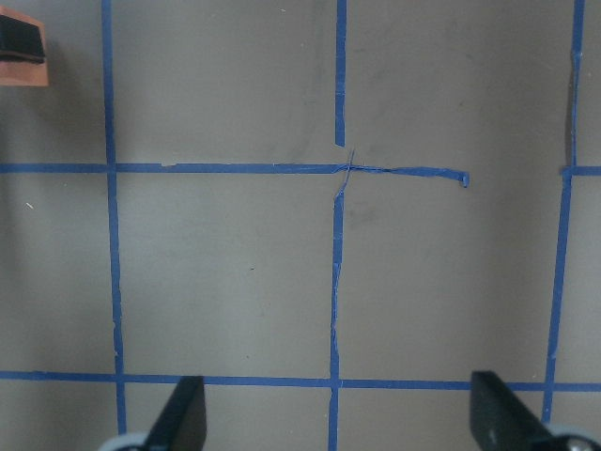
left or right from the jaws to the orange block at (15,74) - left
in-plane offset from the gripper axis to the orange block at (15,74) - 0.27 m to the left; 0.17 m up
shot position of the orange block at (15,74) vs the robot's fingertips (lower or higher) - higher
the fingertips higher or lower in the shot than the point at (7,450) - higher
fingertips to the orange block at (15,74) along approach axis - 0.24 m
